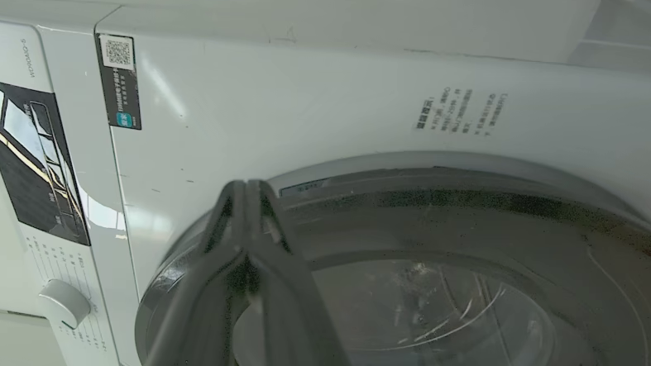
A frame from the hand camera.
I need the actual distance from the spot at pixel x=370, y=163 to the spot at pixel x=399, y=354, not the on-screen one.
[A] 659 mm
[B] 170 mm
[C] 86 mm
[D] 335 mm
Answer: D
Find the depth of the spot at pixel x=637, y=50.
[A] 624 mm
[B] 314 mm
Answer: B
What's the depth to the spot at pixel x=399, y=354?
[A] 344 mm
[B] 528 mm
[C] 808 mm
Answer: B
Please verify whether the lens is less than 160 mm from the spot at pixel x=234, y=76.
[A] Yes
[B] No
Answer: B
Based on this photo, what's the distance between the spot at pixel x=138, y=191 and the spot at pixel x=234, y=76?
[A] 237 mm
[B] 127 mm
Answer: B
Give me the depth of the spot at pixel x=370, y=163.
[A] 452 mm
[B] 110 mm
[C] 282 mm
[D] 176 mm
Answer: C
